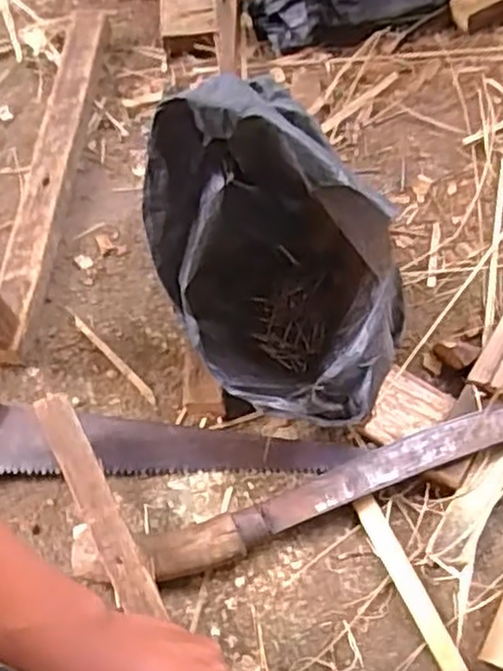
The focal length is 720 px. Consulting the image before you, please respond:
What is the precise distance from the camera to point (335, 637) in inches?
18.71

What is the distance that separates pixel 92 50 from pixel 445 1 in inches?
13.01

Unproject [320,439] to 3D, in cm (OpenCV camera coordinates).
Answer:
(5.3, 8.1, 54.9)

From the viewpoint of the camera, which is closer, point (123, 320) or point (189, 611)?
point (189, 611)

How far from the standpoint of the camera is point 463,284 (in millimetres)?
601

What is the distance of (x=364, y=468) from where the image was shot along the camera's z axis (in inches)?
20.41

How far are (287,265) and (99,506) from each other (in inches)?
9.84

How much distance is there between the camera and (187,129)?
486 mm

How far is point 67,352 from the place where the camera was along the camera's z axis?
605 millimetres

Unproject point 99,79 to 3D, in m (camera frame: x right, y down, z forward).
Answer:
(-0.140, -0.232, 0.751)

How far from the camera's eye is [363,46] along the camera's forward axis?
0.72 metres

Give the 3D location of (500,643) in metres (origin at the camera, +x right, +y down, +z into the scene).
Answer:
(0.161, 0.198, 0.428)

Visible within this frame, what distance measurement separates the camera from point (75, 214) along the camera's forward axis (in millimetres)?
678

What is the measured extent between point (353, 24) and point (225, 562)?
50.9cm

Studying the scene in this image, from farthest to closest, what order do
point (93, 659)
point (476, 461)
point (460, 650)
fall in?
point (476, 461)
point (460, 650)
point (93, 659)

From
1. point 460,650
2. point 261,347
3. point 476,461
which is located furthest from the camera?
point 261,347

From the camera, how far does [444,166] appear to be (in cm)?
65.9

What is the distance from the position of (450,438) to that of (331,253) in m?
0.19

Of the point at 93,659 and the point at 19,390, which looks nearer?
the point at 93,659

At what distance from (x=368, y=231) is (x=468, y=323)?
0.461 feet

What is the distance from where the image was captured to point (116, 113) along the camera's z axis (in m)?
0.73

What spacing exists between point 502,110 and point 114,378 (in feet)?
1.37

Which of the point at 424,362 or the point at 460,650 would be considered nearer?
the point at 460,650
